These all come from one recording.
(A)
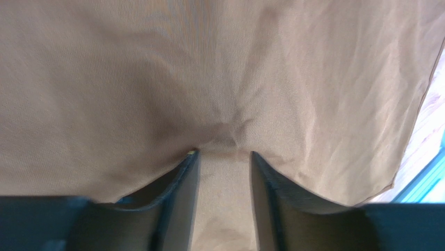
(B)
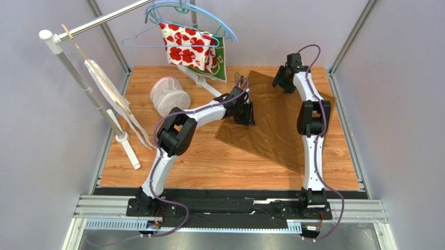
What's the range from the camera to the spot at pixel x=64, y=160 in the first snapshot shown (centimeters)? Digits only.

11.4

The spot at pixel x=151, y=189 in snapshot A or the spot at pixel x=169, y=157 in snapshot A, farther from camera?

spot at pixel x=169, y=157 in snapshot A

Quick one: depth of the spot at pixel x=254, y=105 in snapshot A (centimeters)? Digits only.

16.7

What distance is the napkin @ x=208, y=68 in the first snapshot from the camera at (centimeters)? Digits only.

13.9

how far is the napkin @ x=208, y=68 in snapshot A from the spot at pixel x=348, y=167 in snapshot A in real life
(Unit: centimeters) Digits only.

22.8

